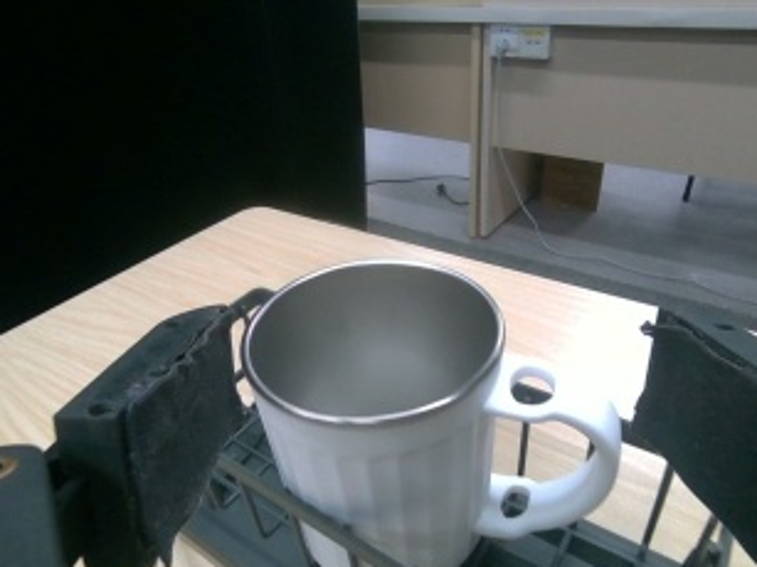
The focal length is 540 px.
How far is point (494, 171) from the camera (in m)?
1.80
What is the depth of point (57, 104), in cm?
89.3
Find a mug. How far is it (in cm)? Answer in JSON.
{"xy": [380, 371], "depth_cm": 22.9}
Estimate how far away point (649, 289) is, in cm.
159.3
